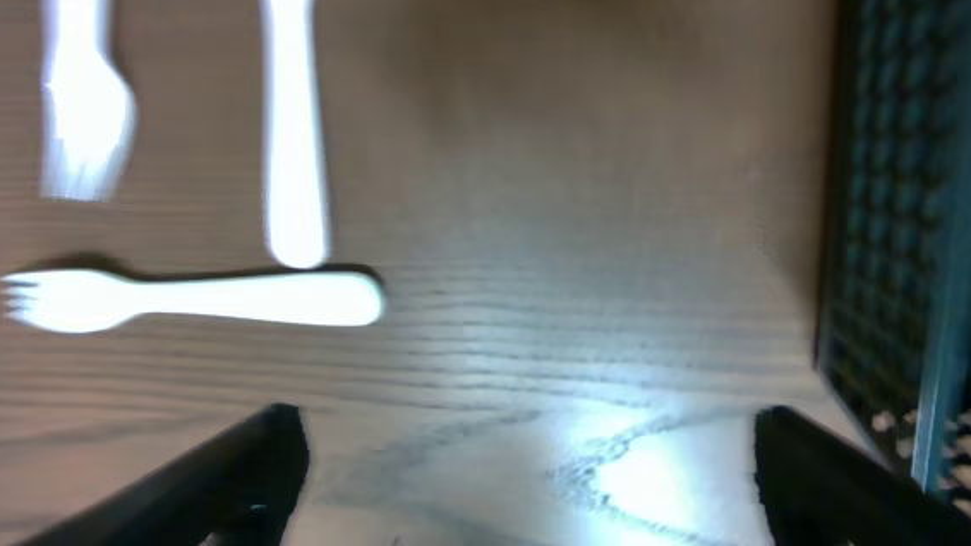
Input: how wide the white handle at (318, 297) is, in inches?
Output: 0.7 inches
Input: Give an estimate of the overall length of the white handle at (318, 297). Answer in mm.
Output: 103 millimetres
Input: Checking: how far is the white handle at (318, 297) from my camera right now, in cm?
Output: 23.2 centimetres
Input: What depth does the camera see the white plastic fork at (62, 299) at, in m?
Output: 0.235 metres
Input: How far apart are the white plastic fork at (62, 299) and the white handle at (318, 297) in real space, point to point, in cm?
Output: 11.1 centimetres
